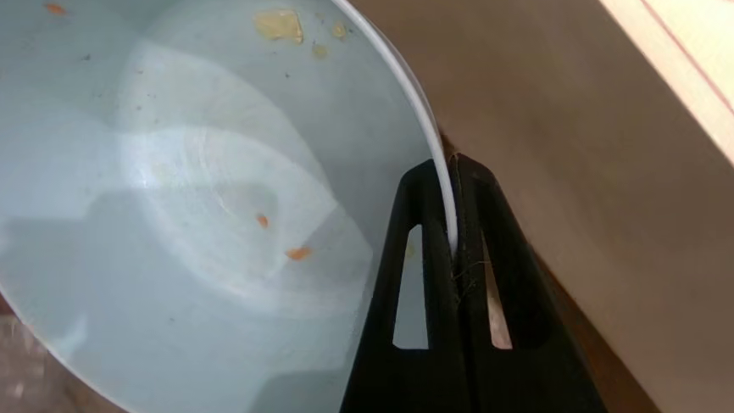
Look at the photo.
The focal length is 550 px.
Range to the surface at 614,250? About 39.9 cm.
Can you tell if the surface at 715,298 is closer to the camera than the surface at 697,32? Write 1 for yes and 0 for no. 0
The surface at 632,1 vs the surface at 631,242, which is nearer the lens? That's the surface at 632,1.
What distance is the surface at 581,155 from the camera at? 35.8 cm or so.
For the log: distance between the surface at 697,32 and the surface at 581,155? Around 11.3 cm, point to point.
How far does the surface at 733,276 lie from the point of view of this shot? The camera is 30.0 cm from the surface at 733,276.
